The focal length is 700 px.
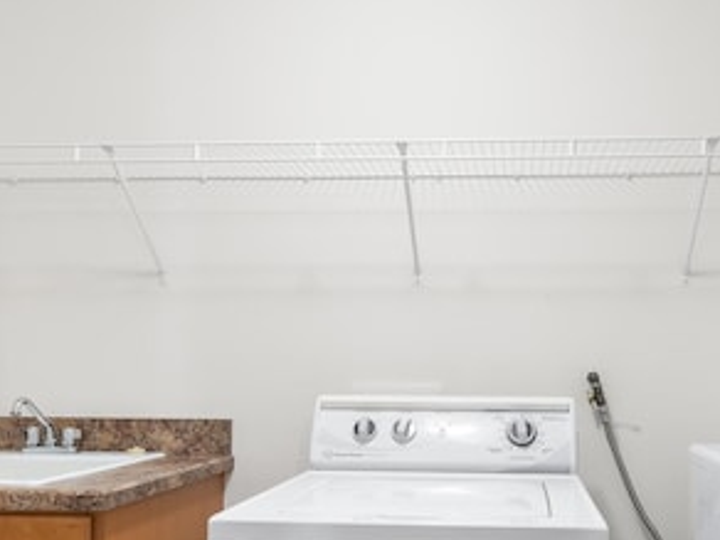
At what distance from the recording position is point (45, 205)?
2.30 metres

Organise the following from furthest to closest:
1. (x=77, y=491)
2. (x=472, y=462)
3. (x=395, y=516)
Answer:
(x=472, y=462), (x=77, y=491), (x=395, y=516)

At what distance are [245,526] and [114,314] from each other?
1215 mm

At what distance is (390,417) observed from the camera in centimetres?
179

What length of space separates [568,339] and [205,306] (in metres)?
1.06

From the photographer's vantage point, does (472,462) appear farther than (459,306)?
No

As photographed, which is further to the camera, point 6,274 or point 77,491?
point 6,274

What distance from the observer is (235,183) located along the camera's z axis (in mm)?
2174

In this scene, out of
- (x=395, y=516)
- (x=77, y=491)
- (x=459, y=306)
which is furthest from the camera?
(x=459, y=306)

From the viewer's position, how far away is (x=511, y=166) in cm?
196

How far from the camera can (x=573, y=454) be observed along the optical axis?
1641 mm

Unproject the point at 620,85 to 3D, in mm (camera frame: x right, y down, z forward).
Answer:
(747, -520, 1968)

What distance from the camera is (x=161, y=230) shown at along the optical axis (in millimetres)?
2201

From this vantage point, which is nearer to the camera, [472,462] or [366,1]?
[472,462]

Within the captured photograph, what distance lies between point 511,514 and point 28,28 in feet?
6.82

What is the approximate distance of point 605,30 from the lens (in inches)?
78.9

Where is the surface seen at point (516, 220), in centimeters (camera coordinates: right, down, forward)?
(46, -14, 198)

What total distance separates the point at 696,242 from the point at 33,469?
196 centimetres

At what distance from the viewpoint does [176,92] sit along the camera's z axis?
2261 mm

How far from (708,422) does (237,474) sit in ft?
4.42

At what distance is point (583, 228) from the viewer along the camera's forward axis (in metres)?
1.93

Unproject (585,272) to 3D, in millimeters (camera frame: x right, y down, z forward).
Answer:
(643, 8, 1908)

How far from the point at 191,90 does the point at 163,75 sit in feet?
0.31
